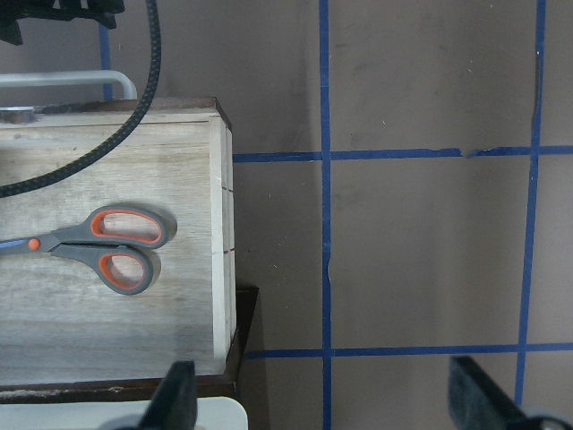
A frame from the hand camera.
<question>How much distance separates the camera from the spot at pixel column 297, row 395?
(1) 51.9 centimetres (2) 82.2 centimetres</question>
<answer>1</answer>
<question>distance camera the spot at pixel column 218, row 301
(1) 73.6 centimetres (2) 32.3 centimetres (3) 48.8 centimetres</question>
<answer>2</answer>
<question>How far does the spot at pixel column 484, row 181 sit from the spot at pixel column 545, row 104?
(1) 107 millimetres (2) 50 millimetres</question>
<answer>1</answer>
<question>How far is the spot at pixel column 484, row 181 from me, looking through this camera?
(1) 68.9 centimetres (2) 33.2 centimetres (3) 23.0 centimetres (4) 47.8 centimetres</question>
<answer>4</answer>
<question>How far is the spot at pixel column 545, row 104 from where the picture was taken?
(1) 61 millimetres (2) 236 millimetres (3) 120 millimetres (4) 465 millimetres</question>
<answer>4</answer>
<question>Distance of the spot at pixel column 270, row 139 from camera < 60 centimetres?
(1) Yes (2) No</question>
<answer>1</answer>
